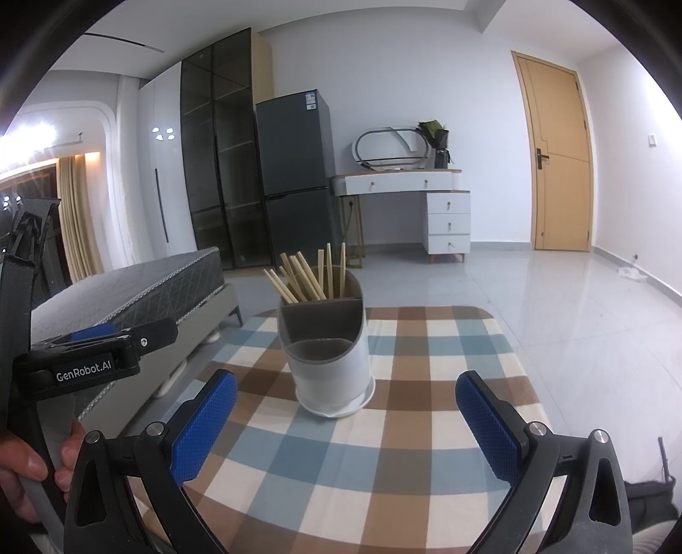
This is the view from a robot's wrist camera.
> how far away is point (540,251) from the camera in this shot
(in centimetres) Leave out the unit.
210.7
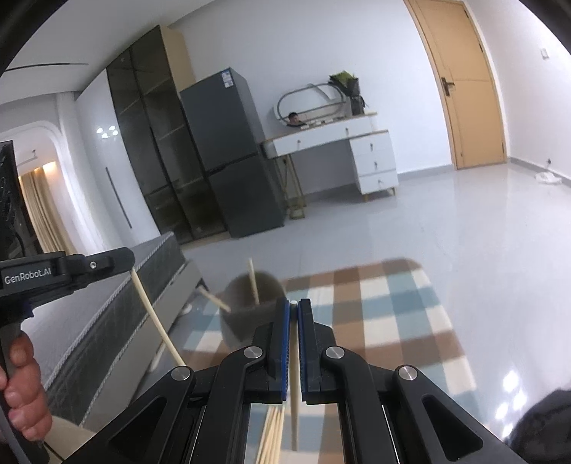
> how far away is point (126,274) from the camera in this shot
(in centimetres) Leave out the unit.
85.8
